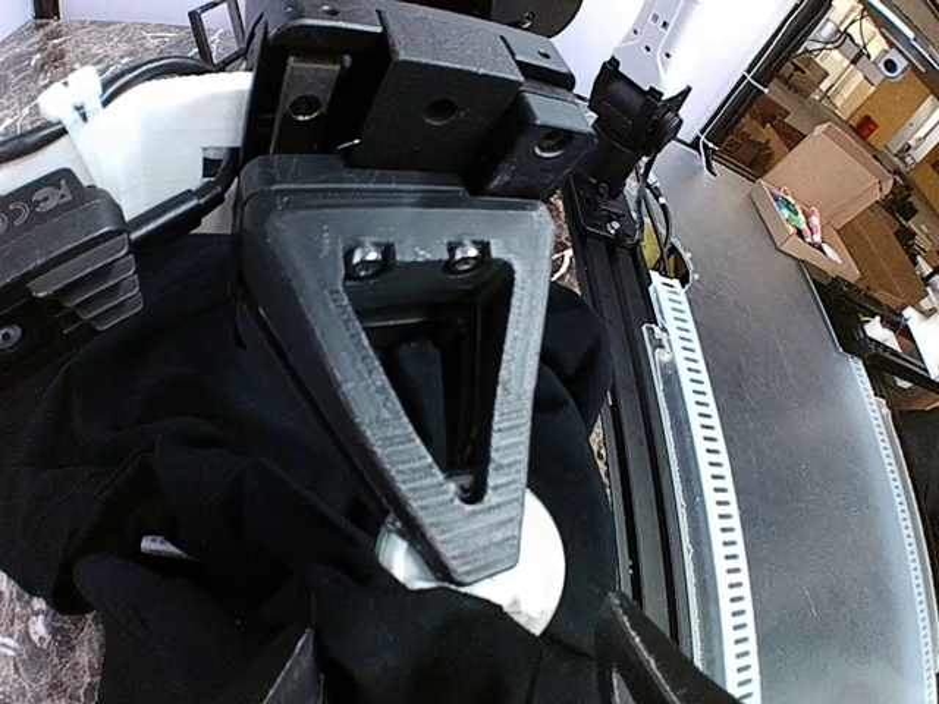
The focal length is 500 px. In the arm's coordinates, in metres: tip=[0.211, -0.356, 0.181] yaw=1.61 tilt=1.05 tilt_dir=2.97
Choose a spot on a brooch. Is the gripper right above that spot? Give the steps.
Brooch: pixel (540, 584)
Going straight down, the gripper lands at: (468, 620)
Gap right in the image ≈ 0.014 m
Gap up in the image ≈ 0.006 m
Image right, in the arm's axes = (cos(yaw), sin(yaw)) = (cos(1.61), sin(1.61)) = (-0.039, 0.999)
Image up, in the arm's axes = (-sin(yaw), cos(yaw)) = (-0.999, -0.039)
Move = gap right × image right + gap up × image up = 0.014 × (-0.039, 0.999) + 0.006 × (-0.999, -0.039) = (-0.007, 0.014) m
New position = tip + move = (0.211, -0.356) + (-0.007, 0.014) = (0.204, -0.342) m
Length of the move = √((-0.007)² + 0.014²) = 0.016 m
Lined up (within 0.02 m)? 0.016 < 0.02, so yes
